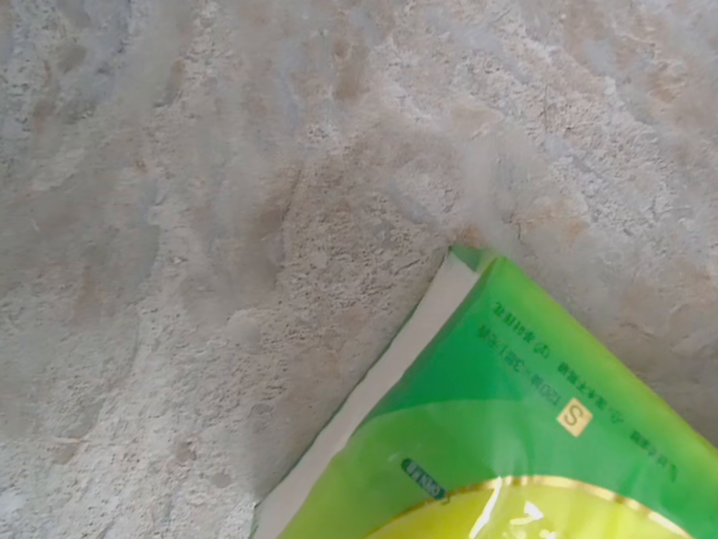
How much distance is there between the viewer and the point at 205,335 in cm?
18.7

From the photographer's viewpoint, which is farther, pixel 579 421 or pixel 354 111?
pixel 354 111

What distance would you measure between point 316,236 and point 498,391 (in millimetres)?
77

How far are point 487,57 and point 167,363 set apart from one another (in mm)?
127

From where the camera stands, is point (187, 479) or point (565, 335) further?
point (187, 479)

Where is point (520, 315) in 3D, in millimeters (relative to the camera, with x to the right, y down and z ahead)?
(36, 10, 133)

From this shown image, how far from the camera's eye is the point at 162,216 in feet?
0.613

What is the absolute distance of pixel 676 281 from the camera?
0.596ft

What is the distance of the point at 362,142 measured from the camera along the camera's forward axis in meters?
0.184

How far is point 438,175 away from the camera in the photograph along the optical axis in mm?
184

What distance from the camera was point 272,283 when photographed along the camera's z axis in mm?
186

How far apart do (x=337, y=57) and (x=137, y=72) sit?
0.185 feet

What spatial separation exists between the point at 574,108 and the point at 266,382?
0.121m

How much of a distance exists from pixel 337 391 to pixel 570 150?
0.322 feet

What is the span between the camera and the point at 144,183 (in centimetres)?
18.7

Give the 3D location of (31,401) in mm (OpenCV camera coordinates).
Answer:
(-93, 36, 190)

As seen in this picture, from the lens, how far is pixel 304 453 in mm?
184

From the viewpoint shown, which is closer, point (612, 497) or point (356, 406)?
point (612, 497)

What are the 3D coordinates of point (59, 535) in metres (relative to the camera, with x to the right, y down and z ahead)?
(-0.087, 0.074, 0.190)

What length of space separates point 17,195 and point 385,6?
11.6 cm

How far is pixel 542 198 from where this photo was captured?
0.599ft
